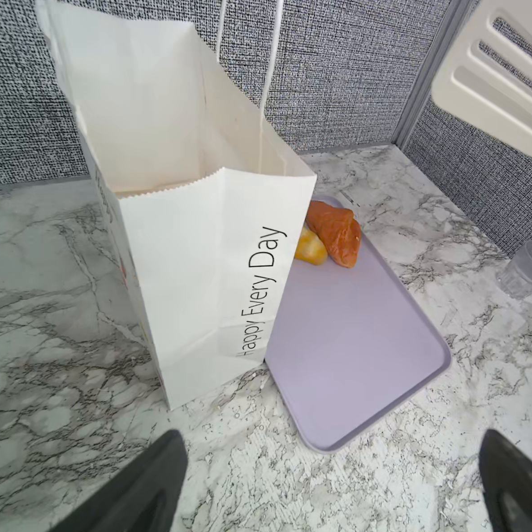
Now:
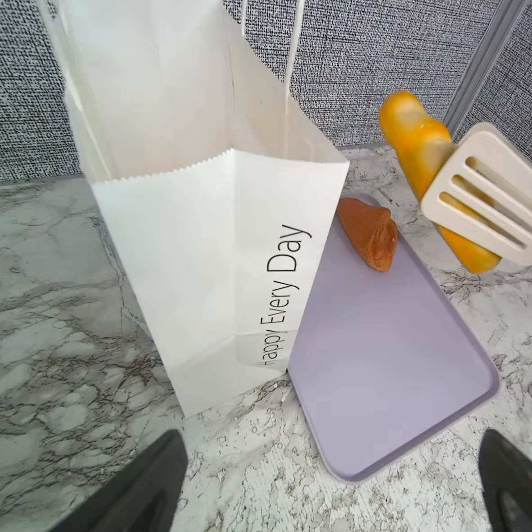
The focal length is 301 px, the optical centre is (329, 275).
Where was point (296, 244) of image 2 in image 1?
[274, 243]
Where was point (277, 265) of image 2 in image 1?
[257, 261]
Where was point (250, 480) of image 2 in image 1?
[236, 459]
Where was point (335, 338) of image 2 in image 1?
[307, 329]
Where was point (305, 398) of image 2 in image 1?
[283, 384]
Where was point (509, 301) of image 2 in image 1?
[458, 288]
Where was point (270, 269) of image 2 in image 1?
[251, 265]
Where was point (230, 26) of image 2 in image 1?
[202, 49]
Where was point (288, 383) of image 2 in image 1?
[266, 372]
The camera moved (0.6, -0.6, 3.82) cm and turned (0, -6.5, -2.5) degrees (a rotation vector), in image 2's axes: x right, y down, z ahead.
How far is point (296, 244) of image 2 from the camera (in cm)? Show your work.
Match in image 1: (274, 243)
Lens distortion: small
Corrected for the turn = (274, 243) rotated by (0, 6.5, 2.5) degrees = (310, 242)
Shift in x = 310 - 296 = 14 px
Pixels from centre = 310 - 329 = -19 px
Depth = (focal length * move right - pixels from centre * move ahead) / shift = (301 * 0.6 - (-19) * 3.82) / 14 = (180.6 - (-72.58)) / 14 = 253.18 / 14 = 18.1 cm
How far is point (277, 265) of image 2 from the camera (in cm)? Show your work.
Match in image 1: (257, 261)
Lens distortion: small
Corrected for the turn = (257, 261) rotated by (0, 6.5, 2.5) degrees = (293, 259)
Shift in x = 293 - 277 = 16 px
Pixels from centre = 293 - 329 = -36 px
Depth = (focal length * move right - pixels from centre * move ahead) / shift = (301 * 0.6 - (-36) * 3.82) / 16 = (180.6 - (-137.52)) / 16 = 318.12 / 16 = 19.9 cm
